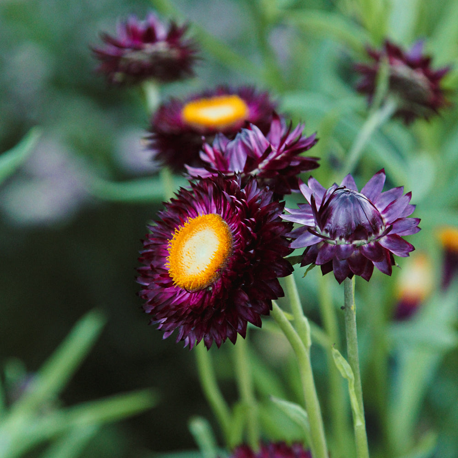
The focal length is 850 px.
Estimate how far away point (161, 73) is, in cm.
36.0
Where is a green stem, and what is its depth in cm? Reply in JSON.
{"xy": [247, 392], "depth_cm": 32.7}
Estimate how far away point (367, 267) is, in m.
0.203
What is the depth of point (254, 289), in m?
0.209
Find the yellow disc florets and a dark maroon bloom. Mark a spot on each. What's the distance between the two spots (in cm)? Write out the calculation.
Yellow disc florets: pixel (199, 251), depth ≈ 22.5 cm
Dark maroon bloom: pixel (214, 260), depth ≈ 22.1 cm
Gap in the image plane ≈ 0.5 cm
Depth gap = 22.5 - 22.1 = 0.4 cm
Straight-line distance = √(gap in the image plane² + depth gap²) = √(0.5² + 0.4²) = 0.6 cm
